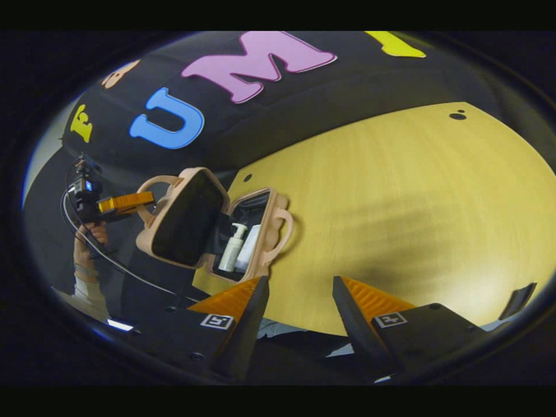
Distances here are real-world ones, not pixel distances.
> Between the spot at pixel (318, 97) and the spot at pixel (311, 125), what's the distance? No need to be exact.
Looks like 15 centimeters.
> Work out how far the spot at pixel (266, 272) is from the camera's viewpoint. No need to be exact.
Estimated at 40 centimeters.
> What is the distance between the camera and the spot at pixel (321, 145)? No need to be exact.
About 57 centimeters from the camera.
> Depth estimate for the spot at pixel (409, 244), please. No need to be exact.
The spot at pixel (409, 244) sits about 23 centimeters away.
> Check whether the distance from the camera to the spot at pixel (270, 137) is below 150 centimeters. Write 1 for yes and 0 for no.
1
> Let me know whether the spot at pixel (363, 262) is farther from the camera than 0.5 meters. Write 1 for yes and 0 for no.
0
